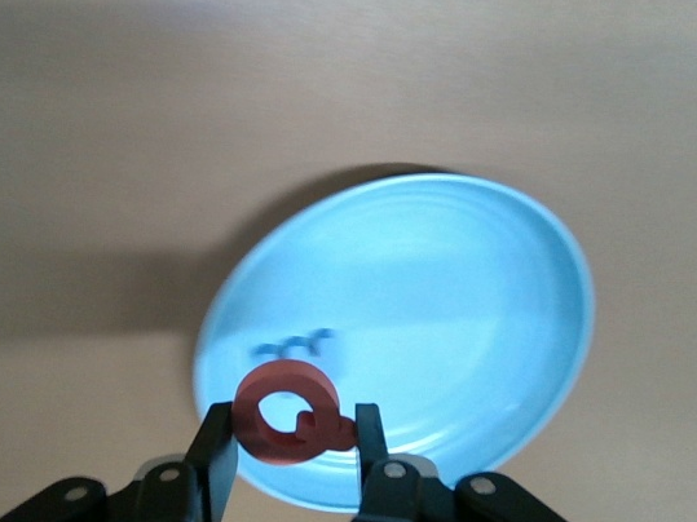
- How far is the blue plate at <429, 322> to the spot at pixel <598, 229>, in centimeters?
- Roughly 10.1 cm
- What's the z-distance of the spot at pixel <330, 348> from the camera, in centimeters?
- Roughly 24.6 cm
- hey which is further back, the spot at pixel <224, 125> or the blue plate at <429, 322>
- The blue plate at <429, 322>
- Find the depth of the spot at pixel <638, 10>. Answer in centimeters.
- Roughly 22.0 cm
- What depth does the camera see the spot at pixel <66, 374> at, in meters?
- Roughly 0.231 m
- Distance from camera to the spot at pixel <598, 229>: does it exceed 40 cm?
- No
